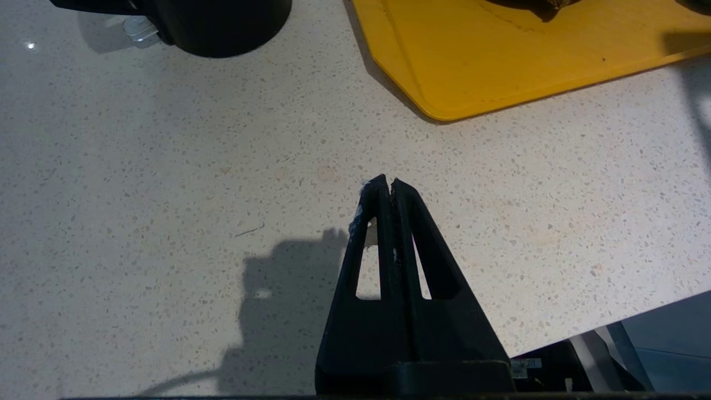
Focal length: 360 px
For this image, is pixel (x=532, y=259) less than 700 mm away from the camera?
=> Yes.
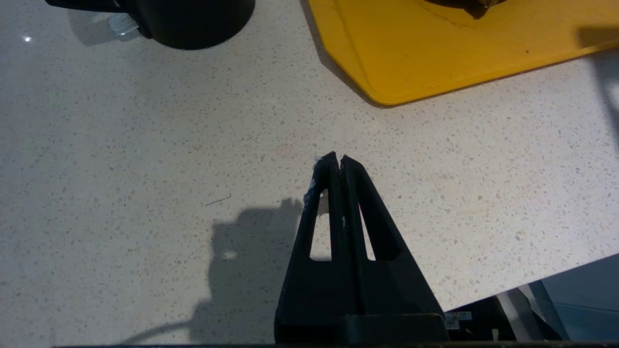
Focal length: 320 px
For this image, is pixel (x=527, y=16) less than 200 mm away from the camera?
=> No.
